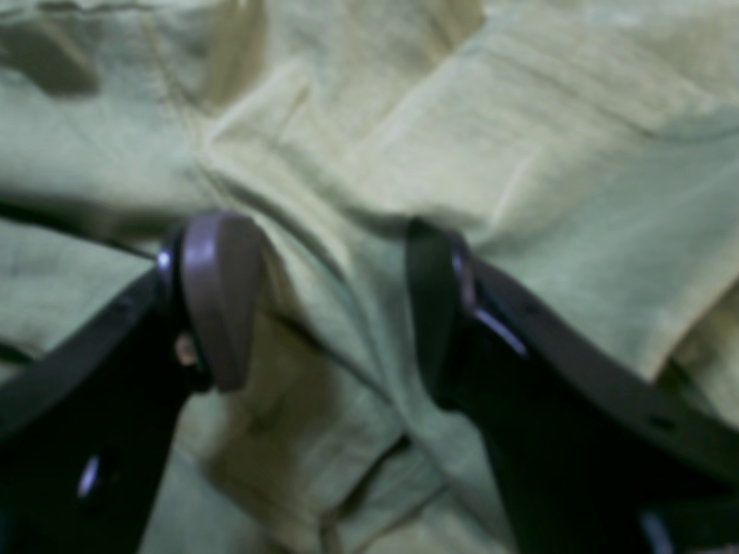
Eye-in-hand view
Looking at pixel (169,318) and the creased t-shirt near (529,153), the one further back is the creased t-shirt near (529,153).
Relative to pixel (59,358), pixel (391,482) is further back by 4 centimeters.
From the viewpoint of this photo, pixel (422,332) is 10 centimeters away.
